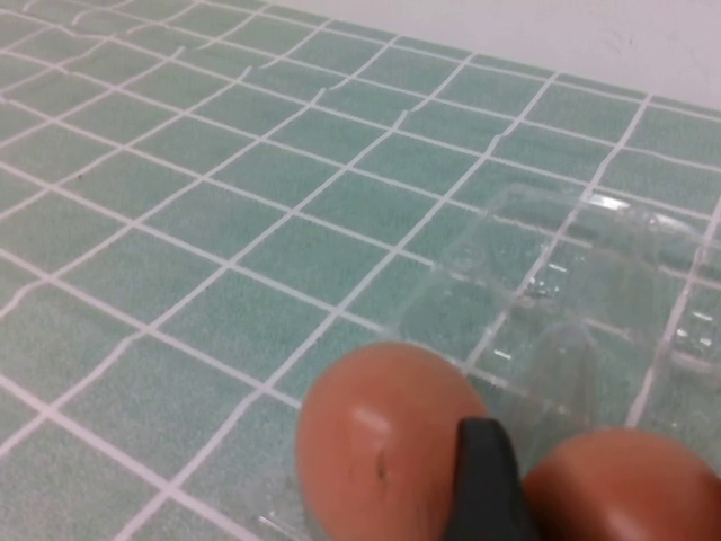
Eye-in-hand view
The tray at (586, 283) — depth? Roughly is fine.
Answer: 254 millimetres
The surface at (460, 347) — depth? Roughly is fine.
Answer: 225 millimetres
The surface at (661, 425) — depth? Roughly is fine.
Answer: 208 millimetres
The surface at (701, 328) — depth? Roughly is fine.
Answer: 240 millimetres
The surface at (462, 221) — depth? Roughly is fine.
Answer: 277 millimetres
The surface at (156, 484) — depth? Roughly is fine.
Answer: 181 millimetres
